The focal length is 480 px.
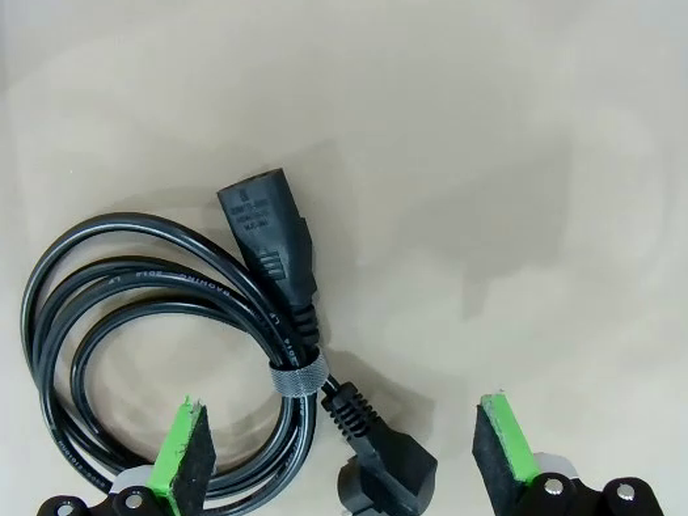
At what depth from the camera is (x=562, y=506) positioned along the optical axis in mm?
83

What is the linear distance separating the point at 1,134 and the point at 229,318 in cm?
11.7

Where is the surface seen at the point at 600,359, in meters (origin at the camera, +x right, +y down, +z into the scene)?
(0.119, 0.046, 0.194)

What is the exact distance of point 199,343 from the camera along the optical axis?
0.18 meters

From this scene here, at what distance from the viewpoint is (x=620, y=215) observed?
0.17 m

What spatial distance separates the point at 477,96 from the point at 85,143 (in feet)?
0.45

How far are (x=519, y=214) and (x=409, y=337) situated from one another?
0.209 ft

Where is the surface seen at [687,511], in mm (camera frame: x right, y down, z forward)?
(262, 187, 254)

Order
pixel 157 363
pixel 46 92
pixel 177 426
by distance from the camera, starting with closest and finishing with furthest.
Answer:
pixel 177 426
pixel 46 92
pixel 157 363

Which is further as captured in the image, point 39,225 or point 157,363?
point 157,363

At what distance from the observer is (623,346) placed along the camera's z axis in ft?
0.63

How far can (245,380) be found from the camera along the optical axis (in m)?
0.18

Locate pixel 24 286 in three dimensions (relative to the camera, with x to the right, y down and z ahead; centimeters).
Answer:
(-13.2, 1.0, 16.5)

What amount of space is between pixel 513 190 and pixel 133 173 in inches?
5.36

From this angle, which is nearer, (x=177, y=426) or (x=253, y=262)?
(x=177, y=426)

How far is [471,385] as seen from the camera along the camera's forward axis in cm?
19.3

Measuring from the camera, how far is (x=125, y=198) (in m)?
0.16

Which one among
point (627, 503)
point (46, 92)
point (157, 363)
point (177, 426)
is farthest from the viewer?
point (157, 363)

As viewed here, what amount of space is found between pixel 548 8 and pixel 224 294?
152 mm

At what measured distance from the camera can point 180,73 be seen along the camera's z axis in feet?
0.47

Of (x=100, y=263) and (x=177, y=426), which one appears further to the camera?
(x=100, y=263)

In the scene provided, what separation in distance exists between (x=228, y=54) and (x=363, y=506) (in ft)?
0.57

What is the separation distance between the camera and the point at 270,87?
149 millimetres
